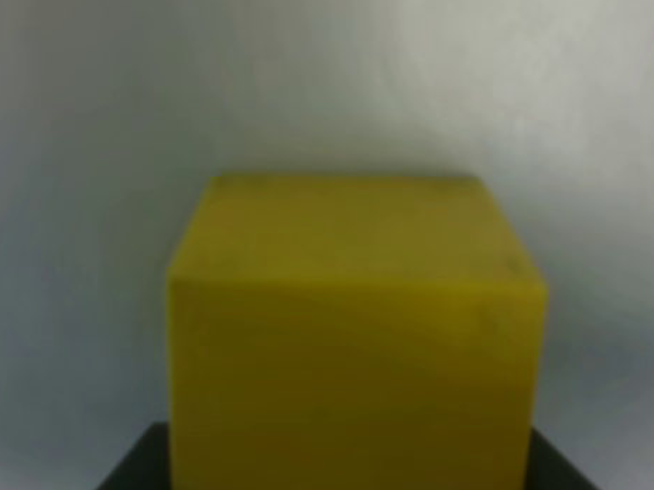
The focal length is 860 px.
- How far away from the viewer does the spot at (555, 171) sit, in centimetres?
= 12.5
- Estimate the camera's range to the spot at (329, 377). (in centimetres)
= 9.9
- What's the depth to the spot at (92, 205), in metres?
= 0.128
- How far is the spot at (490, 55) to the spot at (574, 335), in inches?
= 1.8
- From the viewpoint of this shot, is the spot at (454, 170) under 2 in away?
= no
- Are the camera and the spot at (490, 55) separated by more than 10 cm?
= yes
